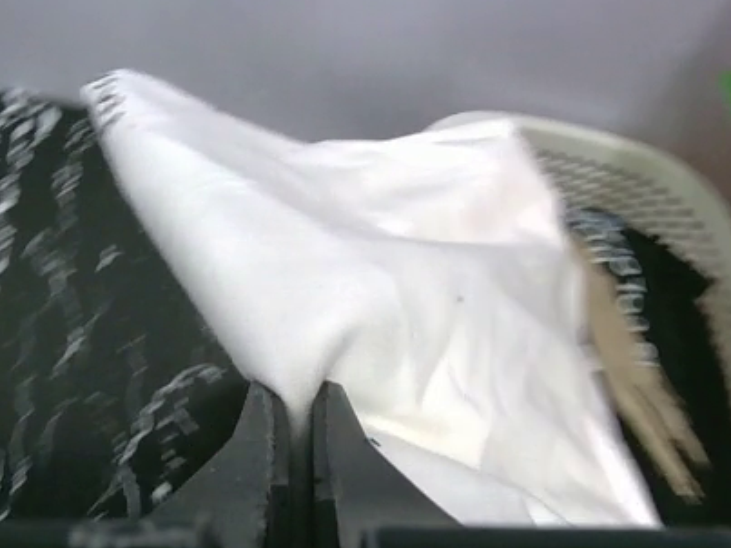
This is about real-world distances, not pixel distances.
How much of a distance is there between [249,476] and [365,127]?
18.69 inches

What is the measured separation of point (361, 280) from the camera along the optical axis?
15.2 centimetres

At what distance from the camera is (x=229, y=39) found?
1.569ft

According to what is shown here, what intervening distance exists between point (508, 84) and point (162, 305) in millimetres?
280

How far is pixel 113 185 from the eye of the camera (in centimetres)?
49.9

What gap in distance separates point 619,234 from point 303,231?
34.3 centimetres

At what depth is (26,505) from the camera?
372 millimetres

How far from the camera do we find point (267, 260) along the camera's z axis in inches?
5.83

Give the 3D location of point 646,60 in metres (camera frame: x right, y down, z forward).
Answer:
(0.183, -0.139, 0.483)

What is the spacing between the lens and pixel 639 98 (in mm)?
513

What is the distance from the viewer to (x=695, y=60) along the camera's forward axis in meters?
0.48

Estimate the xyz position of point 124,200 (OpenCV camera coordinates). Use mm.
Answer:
(-171, -52, 495)

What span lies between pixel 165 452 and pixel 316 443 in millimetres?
332

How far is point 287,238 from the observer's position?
6.01 inches

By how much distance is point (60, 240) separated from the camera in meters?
0.47

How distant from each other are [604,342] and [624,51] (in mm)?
198

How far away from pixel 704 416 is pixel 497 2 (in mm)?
276

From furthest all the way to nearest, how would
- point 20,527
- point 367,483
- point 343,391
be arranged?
point 343,391 > point 367,483 > point 20,527

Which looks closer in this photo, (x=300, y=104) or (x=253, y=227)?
(x=253, y=227)

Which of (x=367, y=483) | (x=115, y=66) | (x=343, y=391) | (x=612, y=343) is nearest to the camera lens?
(x=367, y=483)

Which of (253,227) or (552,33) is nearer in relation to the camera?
(253,227)

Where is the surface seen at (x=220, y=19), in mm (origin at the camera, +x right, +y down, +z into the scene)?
(-95, -166, 464)

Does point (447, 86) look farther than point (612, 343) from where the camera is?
Yes
